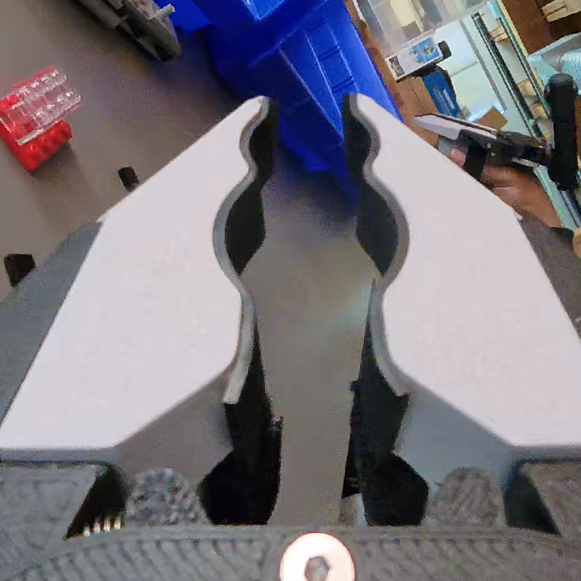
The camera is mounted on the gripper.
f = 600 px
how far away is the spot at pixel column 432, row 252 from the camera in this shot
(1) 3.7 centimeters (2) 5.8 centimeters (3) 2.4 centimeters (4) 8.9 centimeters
(4)
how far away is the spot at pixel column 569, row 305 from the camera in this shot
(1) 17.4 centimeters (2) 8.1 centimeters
(2)
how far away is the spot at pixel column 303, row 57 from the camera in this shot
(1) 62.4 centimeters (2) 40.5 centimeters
(1)
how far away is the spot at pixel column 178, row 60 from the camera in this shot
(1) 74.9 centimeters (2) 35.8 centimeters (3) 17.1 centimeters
(2)
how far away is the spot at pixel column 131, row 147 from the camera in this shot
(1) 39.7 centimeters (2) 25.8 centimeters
(2)
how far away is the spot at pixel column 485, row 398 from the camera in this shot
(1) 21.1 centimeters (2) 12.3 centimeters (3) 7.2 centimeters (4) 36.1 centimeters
(3)
